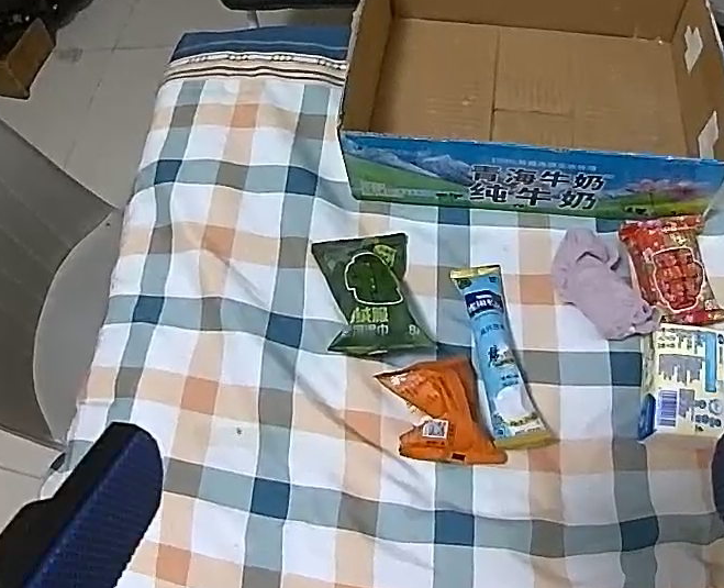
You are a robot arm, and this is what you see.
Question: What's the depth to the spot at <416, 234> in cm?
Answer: 62.6

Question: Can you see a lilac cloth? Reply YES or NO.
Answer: YES

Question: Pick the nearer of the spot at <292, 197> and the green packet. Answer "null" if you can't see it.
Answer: green packet

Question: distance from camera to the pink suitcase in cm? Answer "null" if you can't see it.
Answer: null

